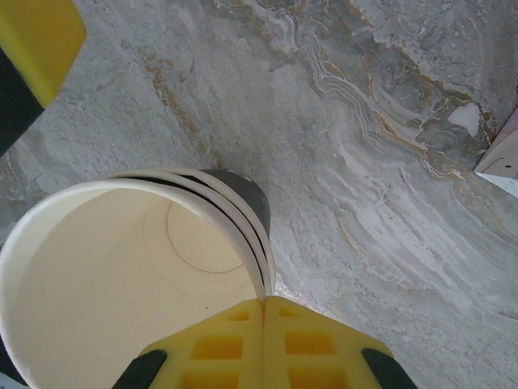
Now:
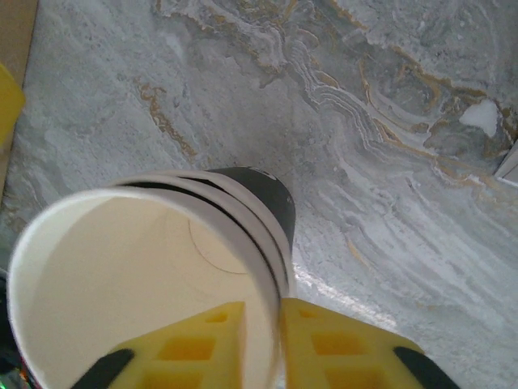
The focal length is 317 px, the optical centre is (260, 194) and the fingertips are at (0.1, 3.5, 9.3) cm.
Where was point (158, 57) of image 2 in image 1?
[168, 30]
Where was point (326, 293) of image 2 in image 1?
[316, 276]
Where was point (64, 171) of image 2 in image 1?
[48, 138]
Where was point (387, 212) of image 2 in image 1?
[378, 199]
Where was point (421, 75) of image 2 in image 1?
[418, 76]
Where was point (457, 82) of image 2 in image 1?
[449, 85]
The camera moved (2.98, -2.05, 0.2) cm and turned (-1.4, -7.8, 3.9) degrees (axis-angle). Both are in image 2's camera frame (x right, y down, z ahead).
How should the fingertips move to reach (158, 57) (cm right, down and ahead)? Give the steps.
In image 1: (168, 30)
Lens distortion: small
With the camera's turn undone = (168, 30) rotated by (1.4, 7.8, -3.9) degrees = (202, 31)
Disparity in x = 202 - 158 = 44 px
Pixels from centre = 202 - 260 = -58 px
Depth = (focal length · move right - pixels from centre · move ahead) / disparity = (317 · 2.98 - (-58) · 0.2) / 44 = (944.66 - (-11.6)) / 44 = 956.26 / 44 = 21.7 cm
Right of the camera = (x - centre x) · depth / focal length = (158 - 260) · 21.7 / 317 = -7.0 cm
Down from the camera = (y - centre y) · depth / focal length = (57 - 194) · 21.7 / 317 = -9.4 cm
Offset = (right, down, depth) - fingertips = (-7.0, -9.4, 21.7) - (0.1, 3.5, 9.3) = (-7.1, -12.9, 12.4) cm
Between the fingers? no
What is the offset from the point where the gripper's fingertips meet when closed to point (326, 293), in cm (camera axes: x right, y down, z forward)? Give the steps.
In image 1: (316, 276)
Lens distortion: small
With the camera's turn undone = (316, 276) rotated by (1.4, 7.8, -3.9) degrees = (367, 265)
Disparity in x = 367 - 326 = 41 px
Pixels from centre = 367 - 260 = 107 px
Depth = (focal length · move right - pixels from centre · move ahead) / disparity = (317 · 2.98 - 107 · 0.2) / 41 = (944.66 - 21.4) / 41 = 923.26 / 41 = 22.5 cm
Right of the camera = (x - centre x) · depth / focal length = (326 - 260) · 22.5 / 317 = 4.7 cm
Down from the camera = (y - centre y) · depth / focal length = (293 - 194) · 22.5 / 317 = 7.0 cm
Offset = (right, down, depth) - fingertips = (4.7, 7.0, 22.5) - (0.1, 3.5, 9.3) = (4.6, 3.5, 13.2) cm
Between the fingers? no
